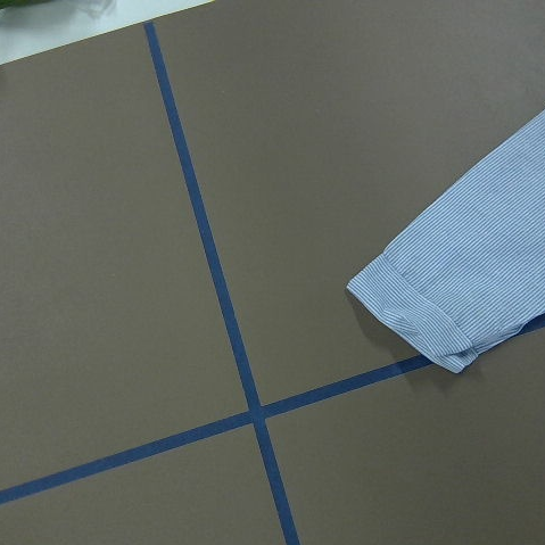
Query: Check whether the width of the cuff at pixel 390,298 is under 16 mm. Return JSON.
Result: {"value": false}
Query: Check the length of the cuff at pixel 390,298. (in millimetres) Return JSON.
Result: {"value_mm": 112}
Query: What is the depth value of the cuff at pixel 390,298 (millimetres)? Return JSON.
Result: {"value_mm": 440}
